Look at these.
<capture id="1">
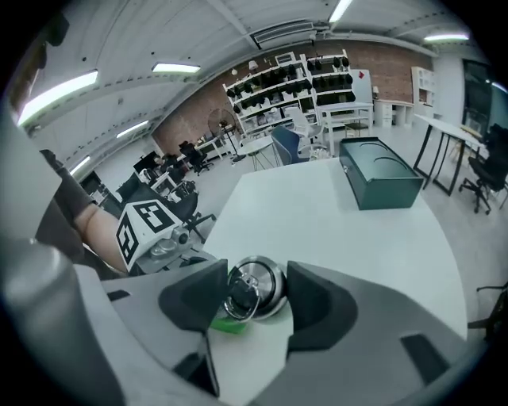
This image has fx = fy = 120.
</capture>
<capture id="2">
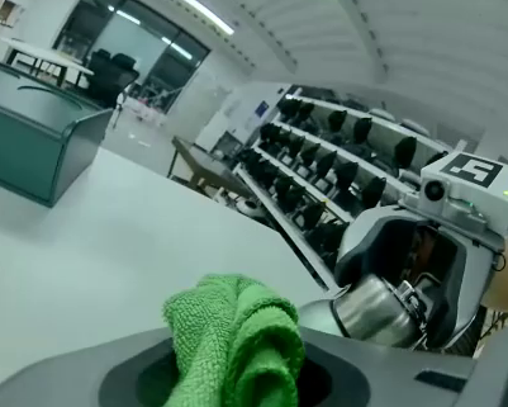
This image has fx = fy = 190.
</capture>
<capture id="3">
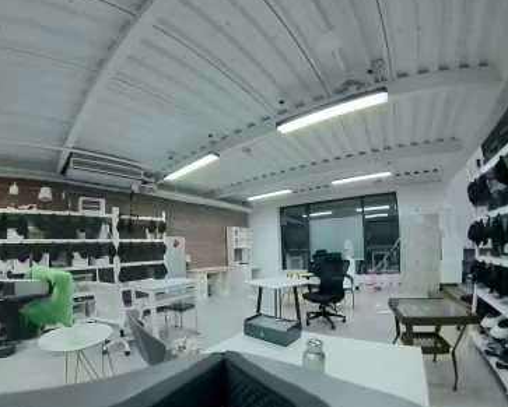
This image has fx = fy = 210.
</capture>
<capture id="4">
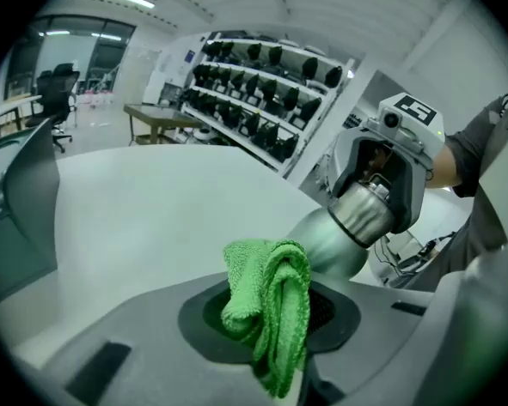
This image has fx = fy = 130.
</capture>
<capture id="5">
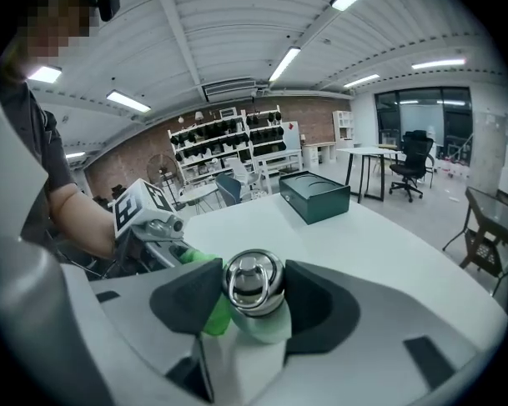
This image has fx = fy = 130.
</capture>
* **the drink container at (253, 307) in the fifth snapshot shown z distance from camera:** 2.9 inches.
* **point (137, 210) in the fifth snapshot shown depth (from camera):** 4.7 inches.
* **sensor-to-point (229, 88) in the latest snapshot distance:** 95.7 inches.
